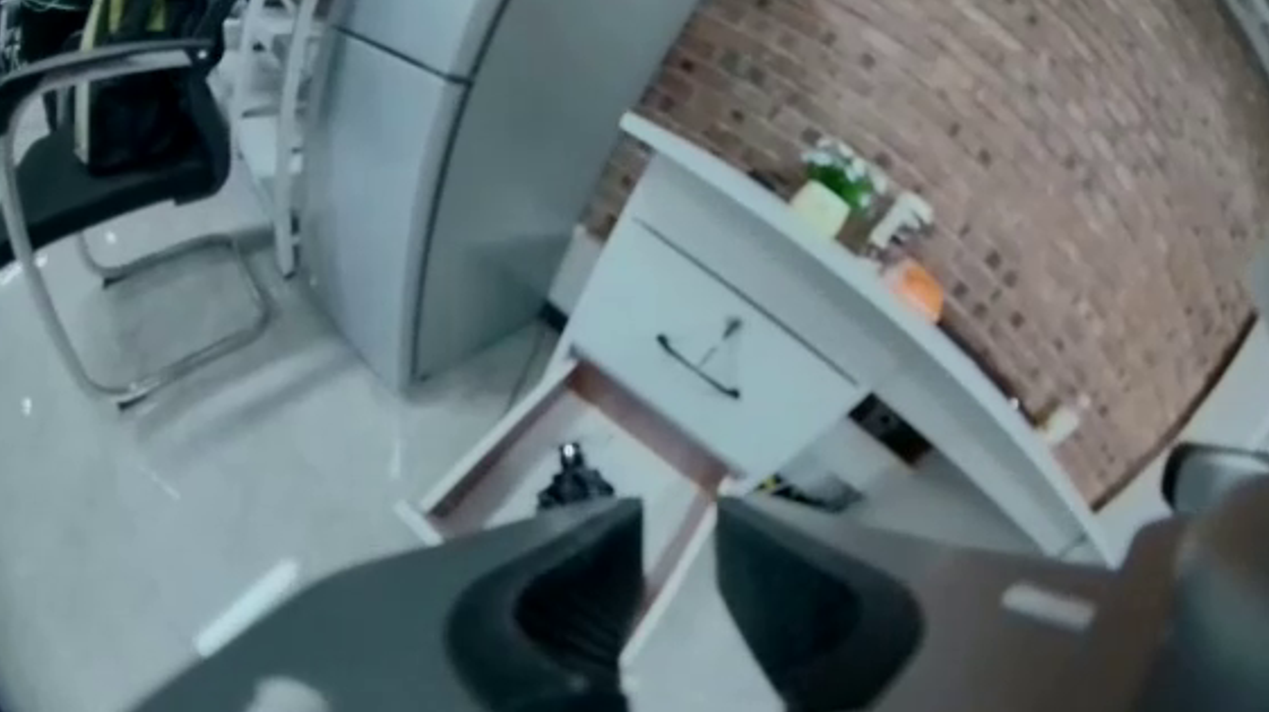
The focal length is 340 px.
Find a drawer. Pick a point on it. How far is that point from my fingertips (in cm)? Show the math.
Where the fingertips would meet: pixel (694, 487), depth ≈ 11.0 cm
Drawer: pixel (654, 319), depth ≈ 37.6 cm
Forward = object depth − fingertip depth = 37.6 − 11.0 = 26.6 cm
Right of the fingertips ≈ -2.6 cm
Down from the fingertips ≈ -6.6 cm
Straight-line distance = √(forward² + right² + down²) = √(26.6² + (-2.6)² + (-6.6)²) = 27.5 cm
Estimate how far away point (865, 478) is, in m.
0.81
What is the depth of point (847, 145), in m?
0.67
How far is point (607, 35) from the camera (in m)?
0.49
